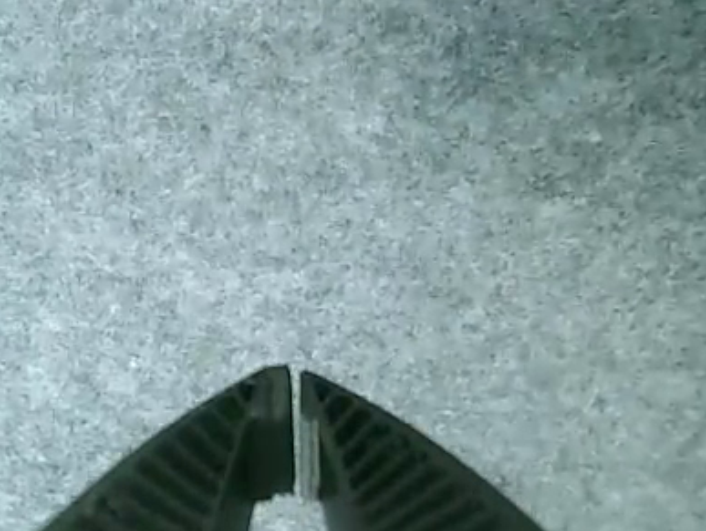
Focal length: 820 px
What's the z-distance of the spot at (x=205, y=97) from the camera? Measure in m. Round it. 0.19 metres
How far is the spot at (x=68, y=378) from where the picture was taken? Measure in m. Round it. 0.22 metres
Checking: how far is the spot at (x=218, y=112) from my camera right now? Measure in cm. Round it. 19 centimetres
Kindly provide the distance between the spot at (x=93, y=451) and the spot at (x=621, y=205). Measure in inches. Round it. 6 inches
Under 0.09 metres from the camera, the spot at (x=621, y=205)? No
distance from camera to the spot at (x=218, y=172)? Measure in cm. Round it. 20 centimetres
